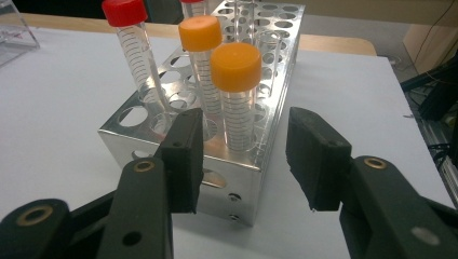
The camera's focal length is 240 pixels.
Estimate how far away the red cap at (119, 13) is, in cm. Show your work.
True size: about 2.0 cm
Edge pixels: (105, 13), (146, 13)
Size in pixels = 146 - 105 = 41 px
Depth = focal length * true size / size in pixels = 240 * 2.0 / 41 = 11.7 cm
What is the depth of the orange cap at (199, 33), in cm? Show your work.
True size: about 1.9 cm
Edge pixels: (181, 37), (219, 30)
Size in pixels = sqrt((219 - 181)^2 + (37 - 30)^2) = 39 px
Depth = focal length * true size / size in pixels = 240 * 1.9 / 39 = 11.7 cm
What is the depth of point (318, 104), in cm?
26.6
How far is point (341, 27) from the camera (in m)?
1.96
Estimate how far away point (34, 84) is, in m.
0.31
